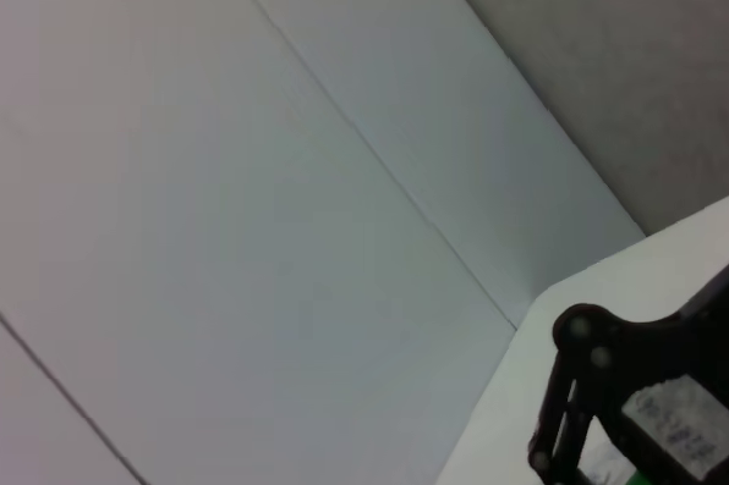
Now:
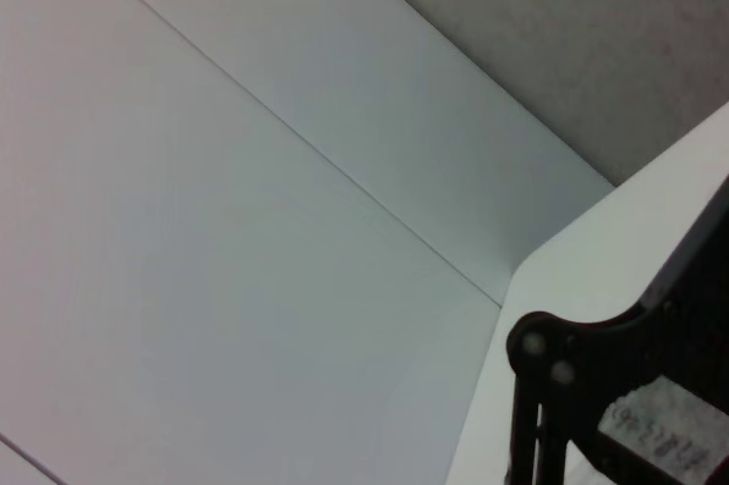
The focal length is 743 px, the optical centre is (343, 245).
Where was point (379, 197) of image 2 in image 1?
[419, 200]
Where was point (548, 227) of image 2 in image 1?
[574, 263]
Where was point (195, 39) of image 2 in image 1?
[273, 14]
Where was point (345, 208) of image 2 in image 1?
[385, 204]
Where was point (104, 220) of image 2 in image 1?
[159, 168]
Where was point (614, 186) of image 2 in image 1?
[645, 234]
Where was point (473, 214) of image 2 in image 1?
[505, 235]
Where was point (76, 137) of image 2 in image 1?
[147, 84]
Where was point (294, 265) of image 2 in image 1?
[327, 248]
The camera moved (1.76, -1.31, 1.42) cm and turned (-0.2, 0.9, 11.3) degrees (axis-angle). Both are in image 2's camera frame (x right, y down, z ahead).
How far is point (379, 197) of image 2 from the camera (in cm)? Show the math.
Match in image 1: (419, 200)
Lens distortion: small
With the camera's turn undone = (419, 200) rotated by (0.2, -0.9, -11.3) degrees = (397, 185)
Parallax in x = 397 - 379 = 18 px
Pixels from centre = 397 - 343 = 54 px
Depth = (focal length × move right - pixels from centre × move ahead) / parallax = (743 × 1.76 - 54 × 1.42) / 18 = (1307.68 - 76.68) / 18 = 1231 / 18 = 68.4 cm
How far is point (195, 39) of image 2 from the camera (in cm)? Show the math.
Match in image 1: (273, 14)
Lens distortion: small
With the camera's turn undone = (273, 14) rotated by (0.2, -0.9, -11.3) degrees = (217, 30)
Parallax in x = 217 - 195 = 22 px
Pixels from centre = 217 - 343 = -126 px
Depth = (focal length × move right - pixels from centre × move ahead) / parallax = (743 × 1.76 - (-126) × 1.42) / 22 = (1307.68 - (-178.92)) / 22 = 1486.6 / 22 = 67.6 cm
